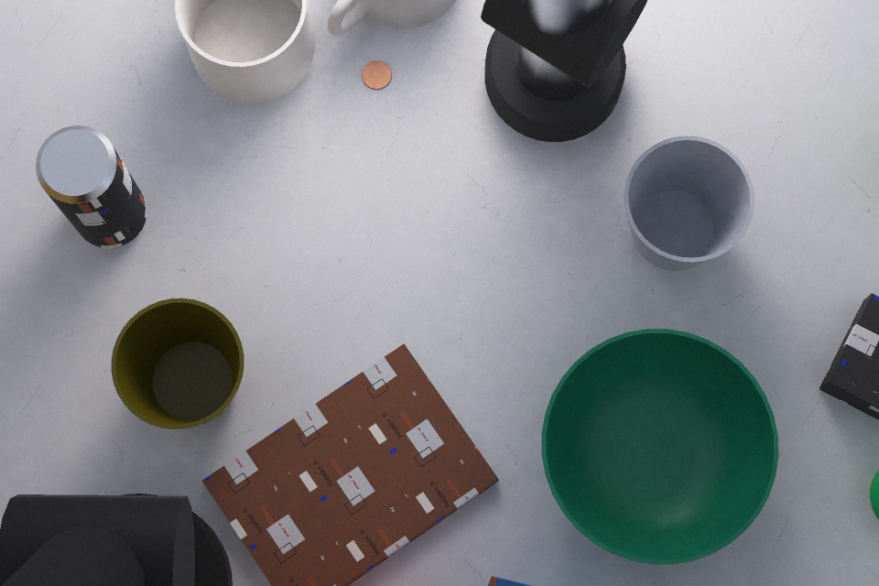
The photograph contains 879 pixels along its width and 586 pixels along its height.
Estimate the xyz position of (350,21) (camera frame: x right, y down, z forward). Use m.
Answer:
(-0.065, -0.196, 1.345)

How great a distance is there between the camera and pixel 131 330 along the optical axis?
4.109 feet

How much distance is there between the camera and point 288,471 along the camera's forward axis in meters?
1.292

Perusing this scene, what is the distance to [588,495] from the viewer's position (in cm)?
128.4

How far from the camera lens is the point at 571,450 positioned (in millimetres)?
1288

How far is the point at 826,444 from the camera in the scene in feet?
4.282

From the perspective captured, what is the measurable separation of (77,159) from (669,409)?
0.442 meters

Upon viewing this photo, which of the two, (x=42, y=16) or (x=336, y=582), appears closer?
(x=336, y=582)

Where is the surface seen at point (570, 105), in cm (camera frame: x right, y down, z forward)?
(9.3, -13.3, 132.1)

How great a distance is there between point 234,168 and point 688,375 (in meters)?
0.358

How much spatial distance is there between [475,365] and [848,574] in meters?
0.296

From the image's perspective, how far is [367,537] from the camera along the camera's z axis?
1.282 m

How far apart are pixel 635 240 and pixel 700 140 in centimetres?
8.3

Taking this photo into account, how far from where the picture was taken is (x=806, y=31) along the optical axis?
4.490 feet

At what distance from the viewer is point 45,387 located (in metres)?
1.316
